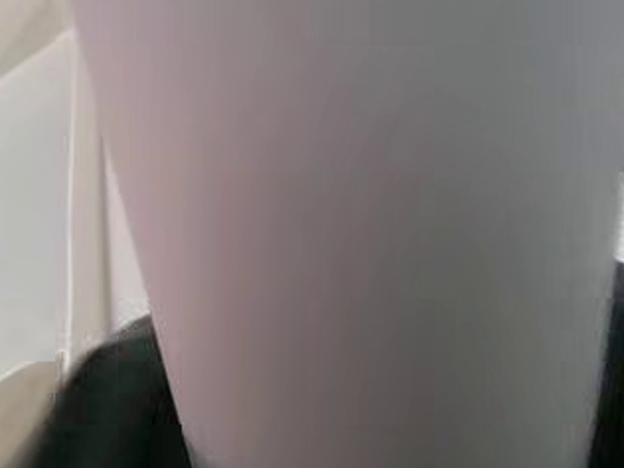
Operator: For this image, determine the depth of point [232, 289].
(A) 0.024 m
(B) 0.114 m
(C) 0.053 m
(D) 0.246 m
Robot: C
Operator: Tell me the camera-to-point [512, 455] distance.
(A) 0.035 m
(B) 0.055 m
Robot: B
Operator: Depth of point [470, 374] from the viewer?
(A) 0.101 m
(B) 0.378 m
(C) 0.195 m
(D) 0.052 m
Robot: D
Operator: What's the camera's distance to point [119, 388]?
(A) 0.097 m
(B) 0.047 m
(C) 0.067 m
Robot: C
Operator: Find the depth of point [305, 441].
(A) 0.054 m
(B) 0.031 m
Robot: A
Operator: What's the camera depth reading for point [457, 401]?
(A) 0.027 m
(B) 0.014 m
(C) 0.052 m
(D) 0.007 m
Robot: C
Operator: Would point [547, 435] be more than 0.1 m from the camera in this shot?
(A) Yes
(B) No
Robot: B
